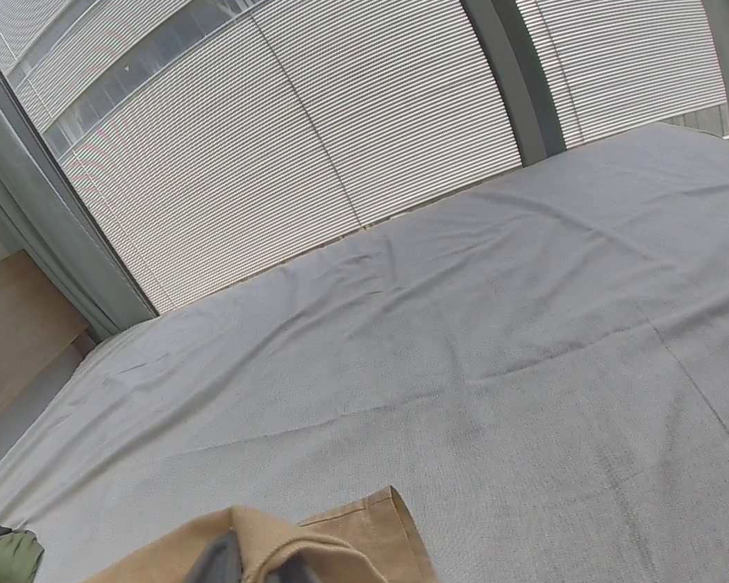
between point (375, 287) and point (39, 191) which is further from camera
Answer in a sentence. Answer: In terms of distance to the camera, between point (375, 287) and point (39, 191) the larger belongs to point (39, 191).
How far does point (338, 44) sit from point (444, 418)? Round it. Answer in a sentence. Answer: The direct distance between point (444, 418) and point (338, 44) works out to 0.97 m.
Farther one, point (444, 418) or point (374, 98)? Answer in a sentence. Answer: Comparing point (374, 98) and point (444, 418), the more distant object is point (374, 98).
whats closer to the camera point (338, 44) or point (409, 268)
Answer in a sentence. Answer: Of point (338, 44) and point (409, 268), the one in front from the camera's view is point (409, 268).
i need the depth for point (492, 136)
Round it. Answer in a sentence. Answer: Point (492, 136) is at a depth of 1.03 m.
